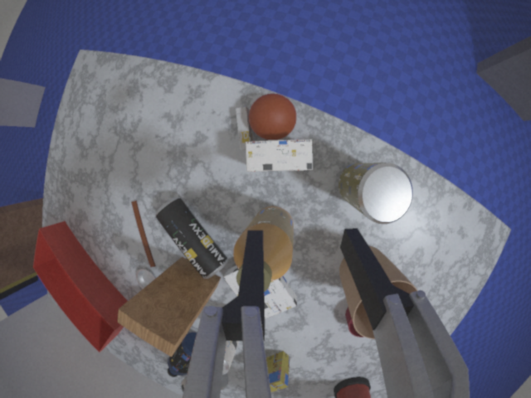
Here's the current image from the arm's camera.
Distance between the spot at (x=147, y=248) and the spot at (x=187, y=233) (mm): 137
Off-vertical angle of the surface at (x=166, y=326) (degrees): 0
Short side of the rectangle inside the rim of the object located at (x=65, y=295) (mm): 164
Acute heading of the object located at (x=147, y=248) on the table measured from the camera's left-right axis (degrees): 78
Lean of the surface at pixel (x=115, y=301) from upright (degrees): 0
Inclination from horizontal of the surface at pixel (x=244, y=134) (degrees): 2
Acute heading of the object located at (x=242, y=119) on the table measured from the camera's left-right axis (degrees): 83
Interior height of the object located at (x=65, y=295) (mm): 85
